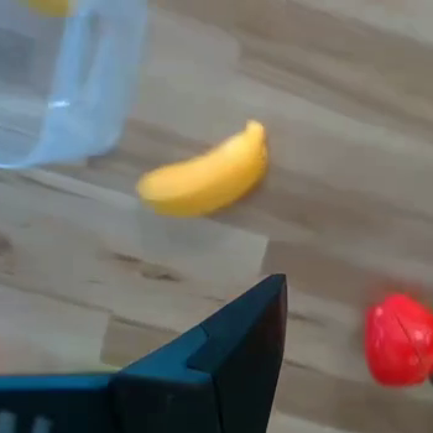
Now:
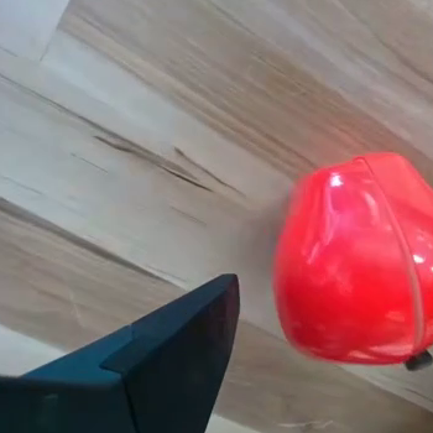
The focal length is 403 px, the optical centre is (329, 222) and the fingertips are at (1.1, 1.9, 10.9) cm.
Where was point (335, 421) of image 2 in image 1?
[416, 430]
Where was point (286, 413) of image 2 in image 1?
[390, 427]
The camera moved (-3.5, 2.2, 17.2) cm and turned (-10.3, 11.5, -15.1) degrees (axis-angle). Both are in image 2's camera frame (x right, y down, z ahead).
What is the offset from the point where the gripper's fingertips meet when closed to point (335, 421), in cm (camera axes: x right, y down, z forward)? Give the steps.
In image 1: (416, 430)
Lens distortion: small
Corrected for the turn = (416, 430) rotated by (10.3, -11.5, 15.1) degrees = (288, 348)
Parallax in y = 348 - 421 = -73 px
Pixels from centre = 348 - 222 = 126 px
Depth = (focal length * move down - pixels from centre * move ahead) / parallax = (403 * 2.2 - 126 * 17.2) / (-73) = (886.6 - 2167.2) / (-73) = -1280.6 / (-73) = 17.5 cm
Right of the camera = (x - centre x) * depth / focal length = (335 - 329) * 17.5 / 403 = 0.3 cm
Down from the camera = (y - centre y) * depth / focal length = (421 - 222) * 17.5 / 403 = 8.6 cm
From the fingertips = (right, down, depth) - fingertips = (0.3, 8.6, 17.5) - (1.1, 1.9, 10.9) = (-0.8, 6.7, 6.6) cm
Is that point where the fingertips would close? no
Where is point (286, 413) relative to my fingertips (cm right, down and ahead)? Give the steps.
In image 1: (390, 427)
Lens distortion: small
Corrected for the turn = (390, 427) rotated by (10.3, -11.5, 15.1) degrees = (265, 341)
Parallax in y = 341 - 413 = -72 px
Pixels from centre = 341 - 222 = 119 px
Depth = (focal length * move down - pixels from centre * move ahead) / parallax = (403 * 2.2 - 119 * 17.2) / (-72) = (886.6 - 2046.8) / (-72) = -1160.2 / (-72) = 16.1 cm
Right of the camera = (x - centre x) * depth / focal length = (286 - 329) * 16.1 / 403 = -1.7 cm
Down from the camera = (y - centre y) * depth / focal length = (413 - 222) * 16.1 / 403 = 7.6 cm
From the fingertips = (right, down, depth) - fingertips = (-1.7, 7.6, 16.1) - (1.1, 1.9, 10.9) = (-2.8, 5.7, 5.2) cm
Is that point where the fingertips would close? no
